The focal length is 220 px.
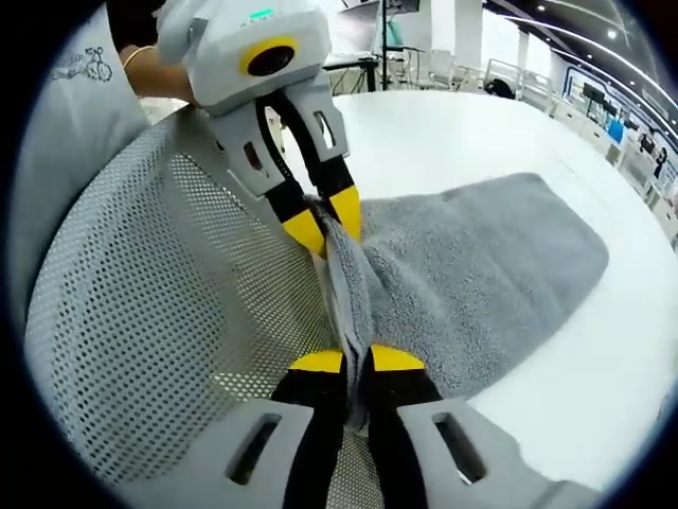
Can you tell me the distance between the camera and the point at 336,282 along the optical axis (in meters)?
0.130

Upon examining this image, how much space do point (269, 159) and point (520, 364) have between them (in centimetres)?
23.3

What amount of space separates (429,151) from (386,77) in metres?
1.793

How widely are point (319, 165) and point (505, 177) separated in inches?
10.30

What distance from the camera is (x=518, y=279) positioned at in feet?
0.533

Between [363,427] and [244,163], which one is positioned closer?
[363,427]

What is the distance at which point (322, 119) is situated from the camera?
13.5 centimetres

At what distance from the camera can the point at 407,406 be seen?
5.5cm

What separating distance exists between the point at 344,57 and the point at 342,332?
88.8 centimetres

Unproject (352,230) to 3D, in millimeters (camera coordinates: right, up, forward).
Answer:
(1, 12, 160)

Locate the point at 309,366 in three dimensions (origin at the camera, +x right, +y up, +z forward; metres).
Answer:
(-0.018, -0.051, 0.087)

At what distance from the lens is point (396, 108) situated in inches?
18.45

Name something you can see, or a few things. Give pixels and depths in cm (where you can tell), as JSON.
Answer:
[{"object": "towel", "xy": [476, 265], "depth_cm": 17.6}, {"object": "mesh chair", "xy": [148, 318]}]

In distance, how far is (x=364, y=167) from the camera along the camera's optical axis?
0.293 meters

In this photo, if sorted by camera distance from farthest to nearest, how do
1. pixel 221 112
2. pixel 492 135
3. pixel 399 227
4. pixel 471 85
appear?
pixel 471 85 → pixel 492 135 → pixel 399 227 → pixel 221 112

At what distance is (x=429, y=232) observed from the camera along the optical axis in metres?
0.193

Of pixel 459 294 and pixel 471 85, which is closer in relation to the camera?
pixel 459 294

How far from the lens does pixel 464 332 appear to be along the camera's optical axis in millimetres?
140
